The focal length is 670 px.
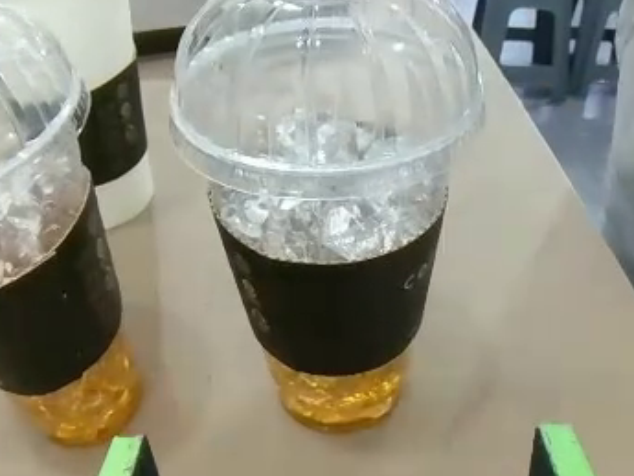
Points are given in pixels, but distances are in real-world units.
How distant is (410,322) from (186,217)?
187 millimetres

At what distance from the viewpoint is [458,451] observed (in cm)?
25.8

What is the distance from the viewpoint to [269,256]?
194 mm

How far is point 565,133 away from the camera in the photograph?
195.3 centimetres

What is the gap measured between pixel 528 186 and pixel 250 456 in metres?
0.229

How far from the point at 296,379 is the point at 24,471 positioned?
0.432 feet

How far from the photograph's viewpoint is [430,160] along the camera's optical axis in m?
0.168

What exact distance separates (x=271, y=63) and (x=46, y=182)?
0.078m

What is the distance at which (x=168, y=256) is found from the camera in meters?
0.356

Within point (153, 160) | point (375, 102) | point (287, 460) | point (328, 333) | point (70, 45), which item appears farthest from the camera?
point (153, 160)

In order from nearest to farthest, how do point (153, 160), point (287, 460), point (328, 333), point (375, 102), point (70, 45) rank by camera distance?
point (375, 102)
point (328, 333)
point (287, 460)
point (70, 45)
point (153, 160)

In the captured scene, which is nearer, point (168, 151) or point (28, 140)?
point (28, 140)

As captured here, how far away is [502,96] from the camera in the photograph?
0.459m

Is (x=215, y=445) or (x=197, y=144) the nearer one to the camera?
(x=197, y=144)

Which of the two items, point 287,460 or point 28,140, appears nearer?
point 28,140

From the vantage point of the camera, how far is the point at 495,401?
0.274 m

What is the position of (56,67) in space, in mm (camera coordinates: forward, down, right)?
(185, -50, -79)

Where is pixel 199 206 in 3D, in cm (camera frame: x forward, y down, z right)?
(38.6, -1.8, -6.9)

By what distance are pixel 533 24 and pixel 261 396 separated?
2.095m

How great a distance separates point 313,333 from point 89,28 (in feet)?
0.609

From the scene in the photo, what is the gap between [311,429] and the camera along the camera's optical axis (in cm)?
27.1

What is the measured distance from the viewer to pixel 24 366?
0.219 meters

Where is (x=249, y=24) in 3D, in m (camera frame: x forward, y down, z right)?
(0.177, -0.058, -0.020)
